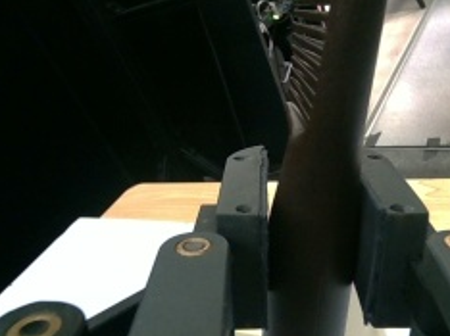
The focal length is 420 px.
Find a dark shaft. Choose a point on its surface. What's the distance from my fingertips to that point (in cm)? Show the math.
Where the fingertips would meet: at (307, 216), depth ≈ 11.2 cm
Dark shaft: at (316, 210), depth ≈ 8.7 cm
Ahead = object depth - fingertip depth = 8.7 - 11.2 = -2.5 cm
Right of the fingertips ≈ 0.0 cm
Down from the fingertips ≈ -0.3 cm
Straight-line distance = sqrt(ahead^2 + right^2 + down^2) = sqrt((-2.5)^2 + 0.0^2 + (-0.3)^2) = 2.5 cm
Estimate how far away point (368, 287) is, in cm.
8.4
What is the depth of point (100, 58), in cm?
124.1
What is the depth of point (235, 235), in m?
0.080
